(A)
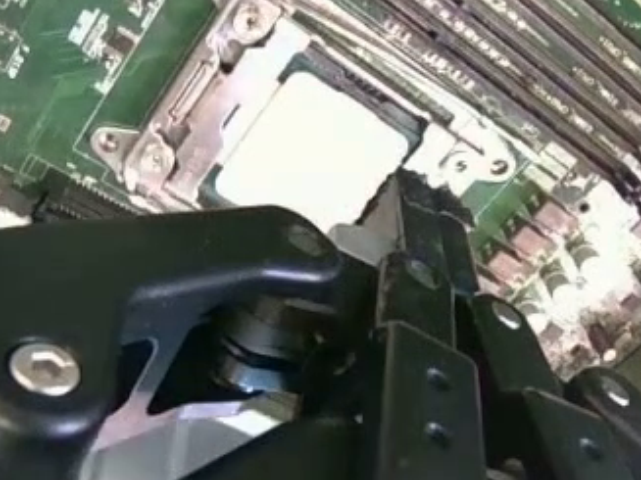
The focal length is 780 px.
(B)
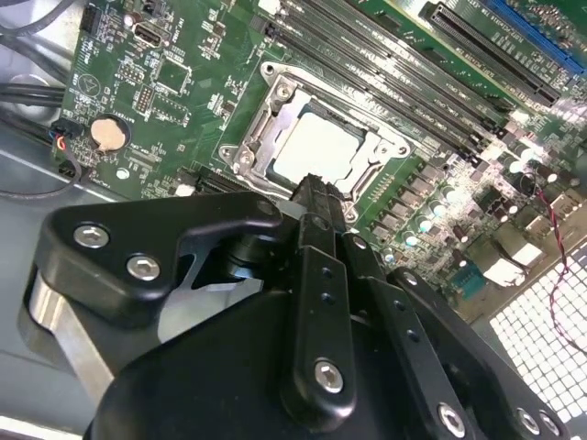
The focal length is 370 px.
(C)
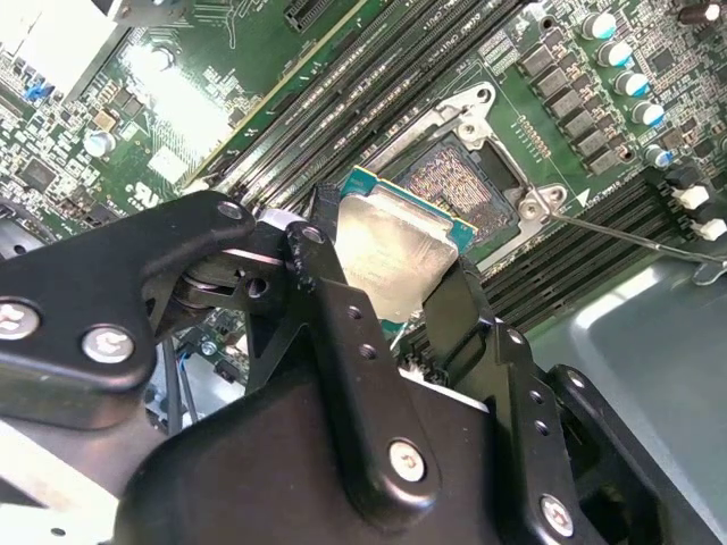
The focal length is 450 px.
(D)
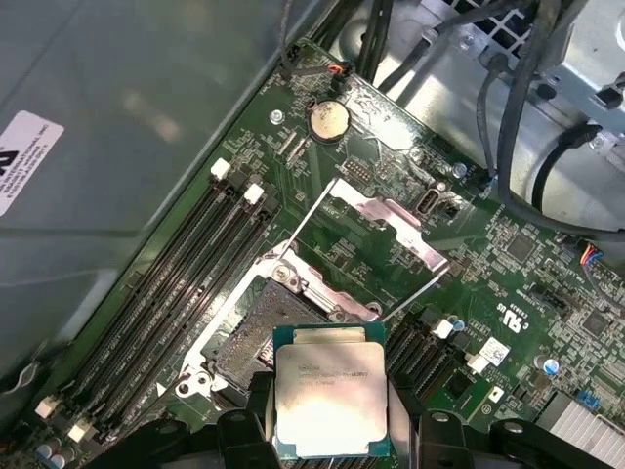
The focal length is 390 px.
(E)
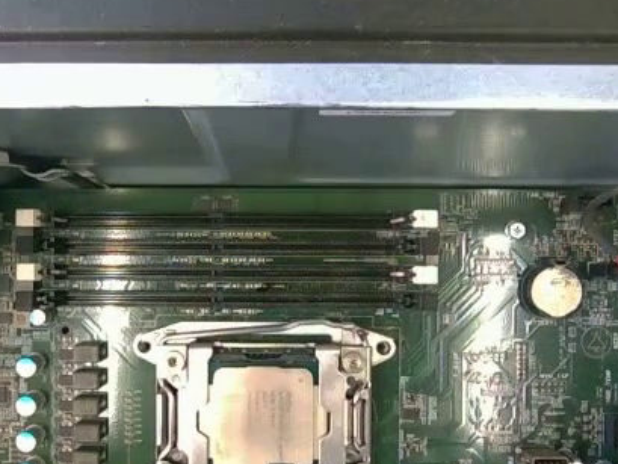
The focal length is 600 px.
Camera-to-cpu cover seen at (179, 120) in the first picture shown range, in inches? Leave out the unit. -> 8.1
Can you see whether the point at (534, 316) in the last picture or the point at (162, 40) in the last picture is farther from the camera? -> point at (534, 316) in the last picture
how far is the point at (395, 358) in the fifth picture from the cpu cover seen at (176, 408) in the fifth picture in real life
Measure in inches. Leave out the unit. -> 3.5
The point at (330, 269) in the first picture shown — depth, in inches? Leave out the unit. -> 4.3
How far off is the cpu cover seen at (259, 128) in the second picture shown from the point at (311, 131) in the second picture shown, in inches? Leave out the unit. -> 1.2
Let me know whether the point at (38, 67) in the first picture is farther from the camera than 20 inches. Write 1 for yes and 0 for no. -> 0
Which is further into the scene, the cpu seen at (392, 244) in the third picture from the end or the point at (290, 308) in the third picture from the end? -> cpu seen at (392, 244) in the third picture from the end
